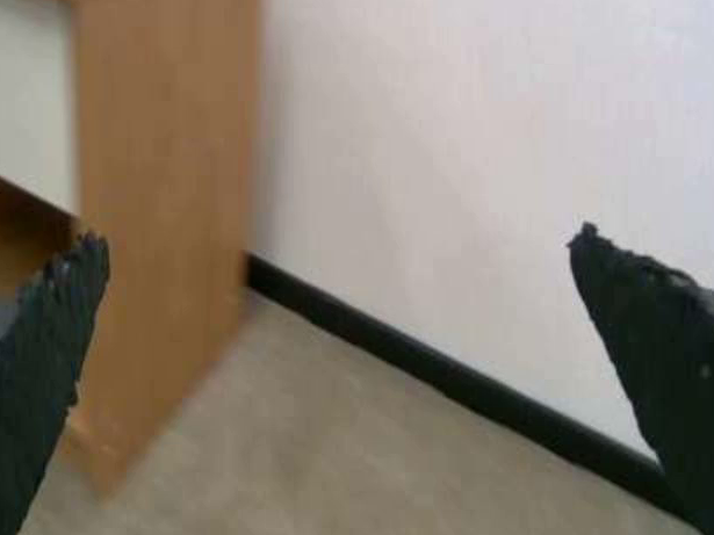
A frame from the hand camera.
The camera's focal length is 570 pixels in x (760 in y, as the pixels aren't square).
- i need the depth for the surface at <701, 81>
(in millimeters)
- 618 millimeters
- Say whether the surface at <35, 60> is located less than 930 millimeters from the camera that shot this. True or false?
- True
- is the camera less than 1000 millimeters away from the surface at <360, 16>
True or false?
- True
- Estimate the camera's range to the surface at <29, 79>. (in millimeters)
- 443 millimeters
